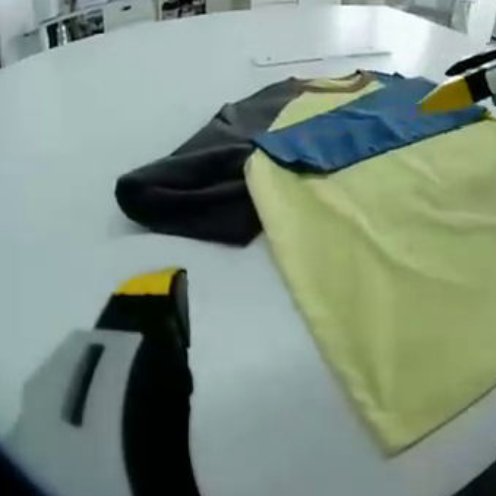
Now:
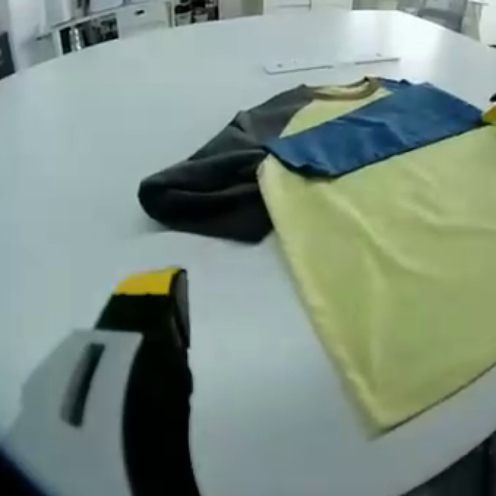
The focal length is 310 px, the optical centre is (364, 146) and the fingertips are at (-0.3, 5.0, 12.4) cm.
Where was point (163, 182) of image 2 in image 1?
[142, 179]
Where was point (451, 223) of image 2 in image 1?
[452, 219]
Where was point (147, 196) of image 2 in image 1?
[125, 195]
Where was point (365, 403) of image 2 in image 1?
[374, 421]
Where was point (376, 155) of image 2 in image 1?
[372, 150]
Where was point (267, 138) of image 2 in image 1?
[254, 132]
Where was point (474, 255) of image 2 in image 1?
[479, 254]
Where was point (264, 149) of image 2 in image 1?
[251, 144]
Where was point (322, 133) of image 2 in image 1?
[314, 127]
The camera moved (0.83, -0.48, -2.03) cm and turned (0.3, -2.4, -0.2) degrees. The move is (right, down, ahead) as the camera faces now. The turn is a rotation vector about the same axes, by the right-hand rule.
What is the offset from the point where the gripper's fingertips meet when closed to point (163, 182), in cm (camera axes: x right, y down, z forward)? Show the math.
Match in image 1: (142, 179)
Lens distortion: too large to triangulate
Depth by eye ≈ 23.7 cm
Right of the camera ≈ -18.3 cm
Down from the camera ≈ 3.3 cm
From the fingertips = (right, down, depth) − fingertips = (-18.3, 3.3, 23.7) − (-0.3, 5.0, 12.4) = (-18.0, -1.7, 11.3) cm
Would the fingertips close on that exact spot? no
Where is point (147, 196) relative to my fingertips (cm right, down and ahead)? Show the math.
Match in image 1: (125, 195)
Lens distortion: too large to triangulate
Depth by eye ≈ 22.9 cm
Right of the camera ≈ -19.8 cm
Down from the camera ≈ 4.6 cm
From the fingertips = (right, down, depth) − fingertips = (-19.8, 4.6, 22.9) − (-0.3, 5.0, 12.4) = (-19.5, -0.4, 10.5) cm
Would the fingertips close on that exact spot? no
